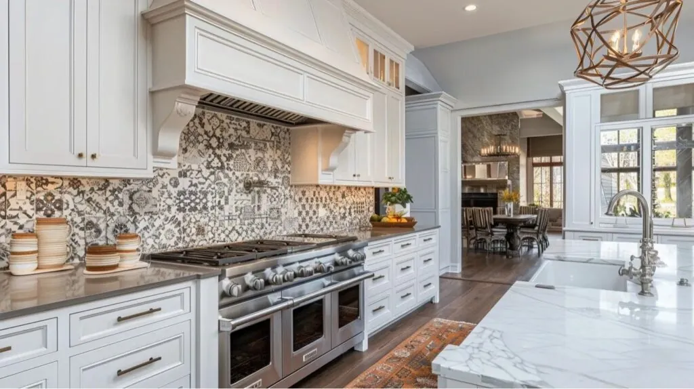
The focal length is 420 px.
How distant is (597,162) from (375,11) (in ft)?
10.9

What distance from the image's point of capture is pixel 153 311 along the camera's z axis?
172 centimetres

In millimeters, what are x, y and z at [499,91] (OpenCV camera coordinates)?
(2207, -1490, 6125)

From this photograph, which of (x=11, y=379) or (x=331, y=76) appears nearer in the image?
(x=11, y=379)

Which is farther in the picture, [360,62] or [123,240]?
[360,62]

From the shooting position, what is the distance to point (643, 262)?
1570mm

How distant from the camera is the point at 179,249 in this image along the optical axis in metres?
2.58

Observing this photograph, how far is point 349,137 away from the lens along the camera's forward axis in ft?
11.1

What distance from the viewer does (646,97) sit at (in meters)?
4.93

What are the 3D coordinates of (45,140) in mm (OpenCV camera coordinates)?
(-1254, -224, 1758)

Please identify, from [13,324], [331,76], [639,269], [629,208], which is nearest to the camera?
[13,324]

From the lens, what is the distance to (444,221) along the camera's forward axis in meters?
6.43

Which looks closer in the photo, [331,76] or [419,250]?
[331,76]

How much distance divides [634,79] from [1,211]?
134 inches

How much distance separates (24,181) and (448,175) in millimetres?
5501

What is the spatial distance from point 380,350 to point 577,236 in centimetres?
337

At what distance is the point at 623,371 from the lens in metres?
0.85

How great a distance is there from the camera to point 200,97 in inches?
92.7

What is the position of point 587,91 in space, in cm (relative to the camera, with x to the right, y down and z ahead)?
(296, -127, 521)

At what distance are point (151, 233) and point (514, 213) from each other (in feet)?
34.1

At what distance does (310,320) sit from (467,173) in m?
10.6

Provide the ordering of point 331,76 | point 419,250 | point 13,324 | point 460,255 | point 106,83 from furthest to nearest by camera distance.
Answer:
point 460,255, point 419,250, point 331,76, point 106,83, point 13,324

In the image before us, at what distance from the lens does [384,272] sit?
3627 mm
